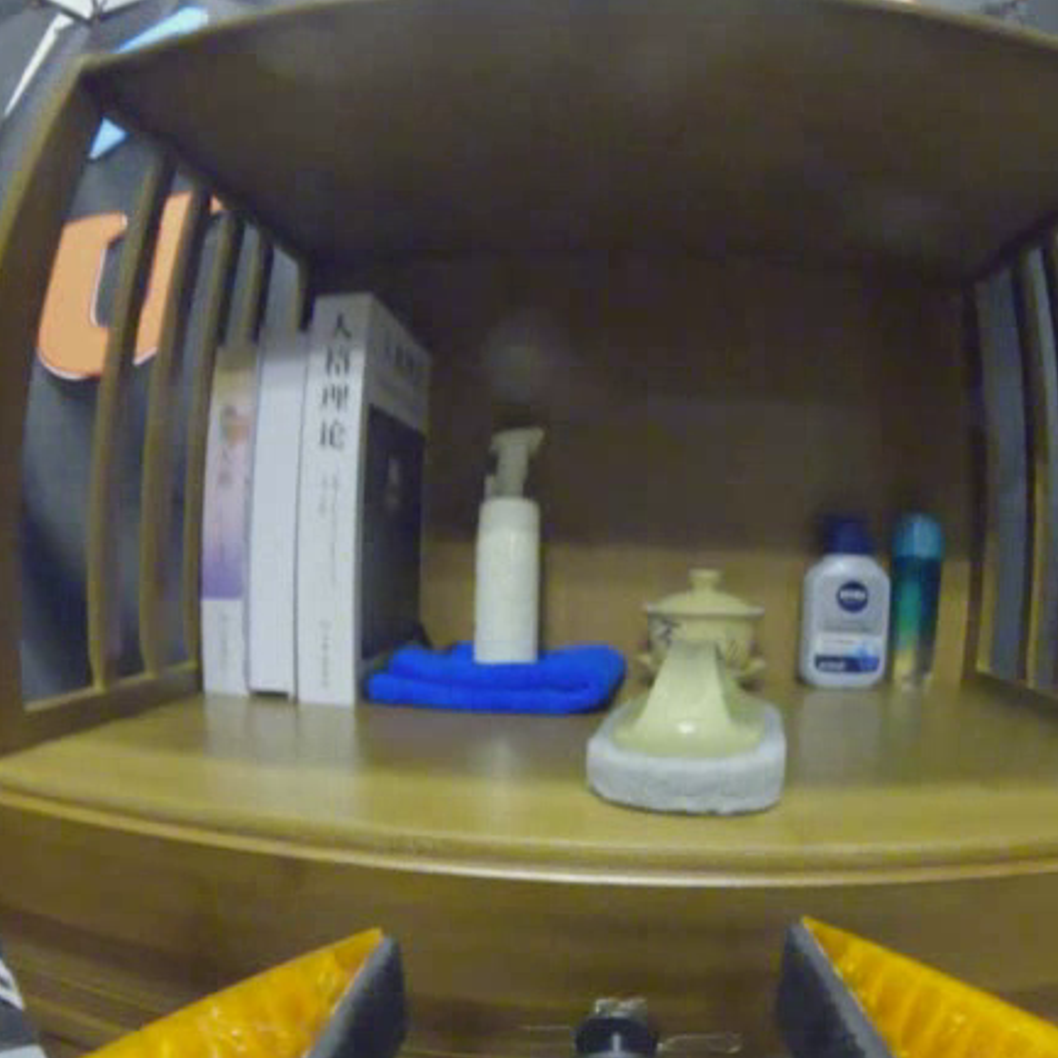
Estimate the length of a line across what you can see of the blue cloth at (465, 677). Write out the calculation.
True size: about 14.2 cm
Edges: (375, 676), (622, 680)
Size in the image = sqrt((622 - 375)^2 + (680 - 676)^2) = 247 px
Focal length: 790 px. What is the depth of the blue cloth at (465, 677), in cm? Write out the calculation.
Distance = focal length * true size / size in the image = 790 * 14.2 / 247 = 45.4 cm
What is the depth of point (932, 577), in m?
0.541
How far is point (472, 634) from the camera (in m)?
0.583
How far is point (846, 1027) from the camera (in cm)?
10.4
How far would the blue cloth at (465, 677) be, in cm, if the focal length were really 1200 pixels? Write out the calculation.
Distance = focal length * true size / size in the image = 1200 * 14.2 / 247 = 69.0 cm
